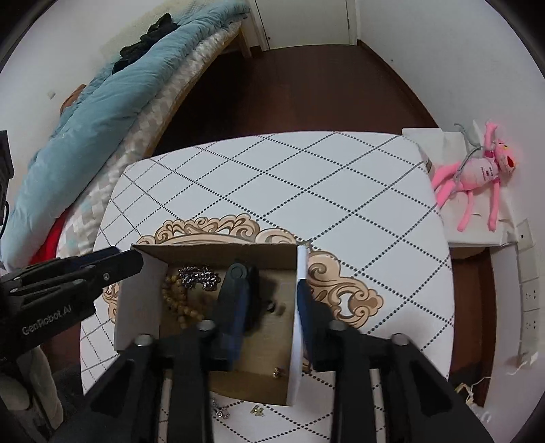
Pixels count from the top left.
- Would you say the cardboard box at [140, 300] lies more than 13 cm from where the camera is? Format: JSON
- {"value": true}
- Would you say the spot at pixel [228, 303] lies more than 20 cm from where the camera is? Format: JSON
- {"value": false}
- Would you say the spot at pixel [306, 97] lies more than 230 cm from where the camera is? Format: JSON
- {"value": false}
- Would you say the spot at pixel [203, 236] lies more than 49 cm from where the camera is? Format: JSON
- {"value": false}
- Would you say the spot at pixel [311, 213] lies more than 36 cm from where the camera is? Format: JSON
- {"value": false}
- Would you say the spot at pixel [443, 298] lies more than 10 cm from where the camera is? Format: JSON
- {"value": true}
